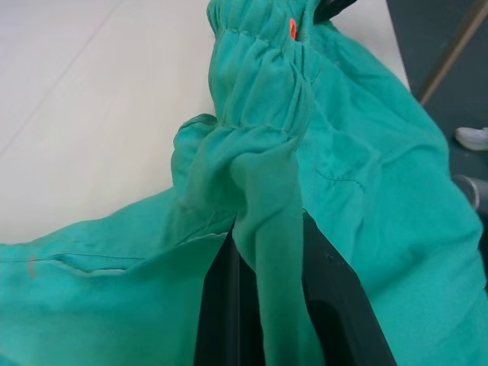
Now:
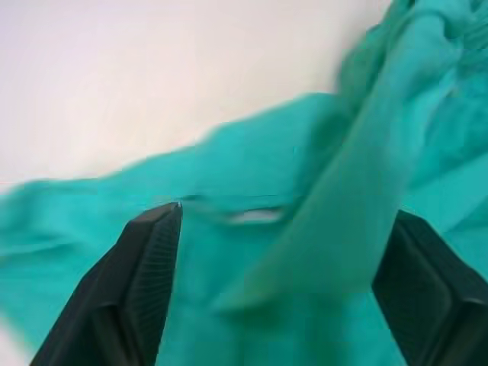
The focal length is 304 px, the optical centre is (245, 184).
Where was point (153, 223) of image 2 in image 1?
on the gripper
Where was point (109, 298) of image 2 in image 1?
on the gripper
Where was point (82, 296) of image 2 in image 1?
on the gripper
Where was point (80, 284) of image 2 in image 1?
on the gripper
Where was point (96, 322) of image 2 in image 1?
on the gripper
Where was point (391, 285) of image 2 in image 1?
on the gripper
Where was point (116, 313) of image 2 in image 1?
on the gripper
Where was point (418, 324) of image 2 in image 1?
on the gripper
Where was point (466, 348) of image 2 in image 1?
on the gripper
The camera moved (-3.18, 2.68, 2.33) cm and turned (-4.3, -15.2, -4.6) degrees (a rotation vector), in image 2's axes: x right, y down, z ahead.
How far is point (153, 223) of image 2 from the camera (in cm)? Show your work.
Match in image 1: it moves with the camera, so can't triangulate
Depth ≈ 7.9 cm
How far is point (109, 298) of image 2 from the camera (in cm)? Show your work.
Match in image 1: it moves with the camera, so can't triangulate
Depth ≈ 6.0 cm
